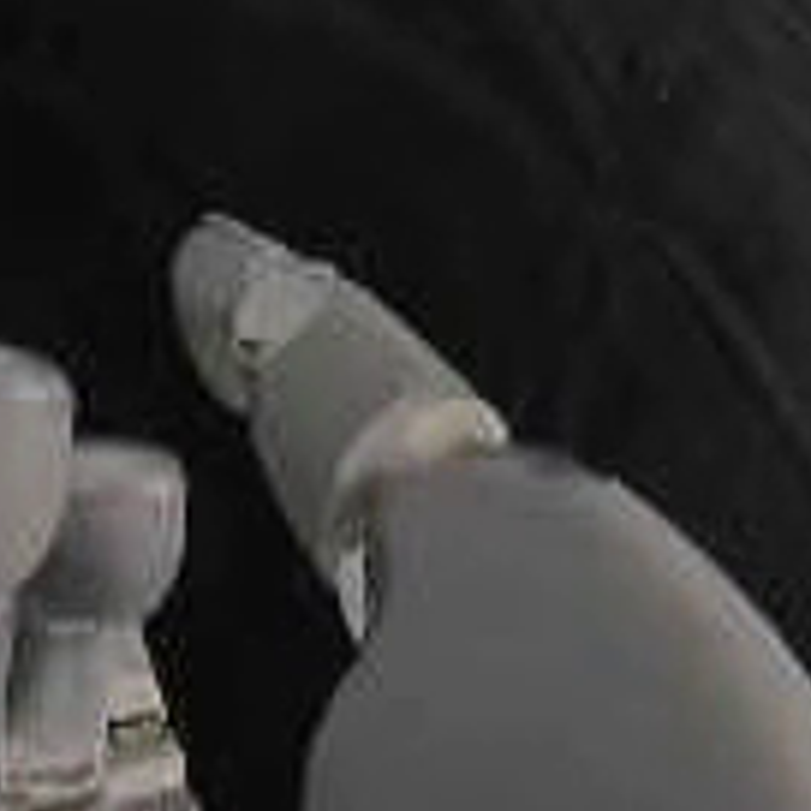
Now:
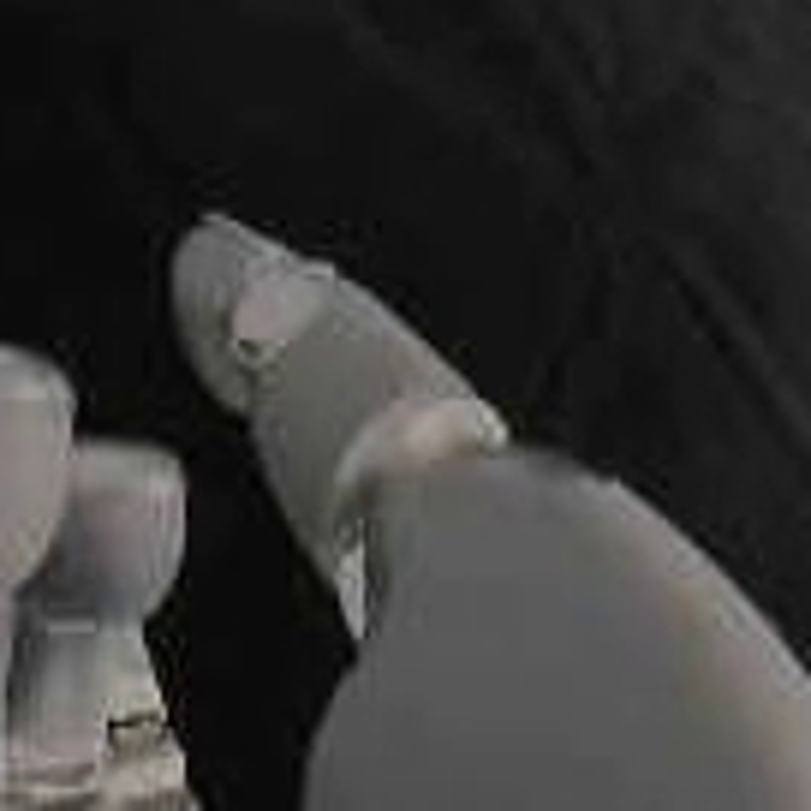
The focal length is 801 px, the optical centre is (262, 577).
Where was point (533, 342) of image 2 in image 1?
[532, 341]
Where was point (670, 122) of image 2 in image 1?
[670, 122]
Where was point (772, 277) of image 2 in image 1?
[770, 277]
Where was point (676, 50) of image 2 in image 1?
[676, 50]
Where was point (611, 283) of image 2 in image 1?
[610, 282]
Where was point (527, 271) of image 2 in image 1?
[526, 270]
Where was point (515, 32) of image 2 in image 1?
[515, 31]
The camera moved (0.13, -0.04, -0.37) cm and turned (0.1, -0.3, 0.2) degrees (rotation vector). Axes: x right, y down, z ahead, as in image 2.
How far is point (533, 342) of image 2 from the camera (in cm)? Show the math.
Match in image 1: (532, 341)
Lens distortion: too large to triangulate
Depth: about 81.2 cm
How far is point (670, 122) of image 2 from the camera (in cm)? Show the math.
Match in image 1: (670, 122)
Lens distortion: too large to triangulate
Depth: about 99.6 cm
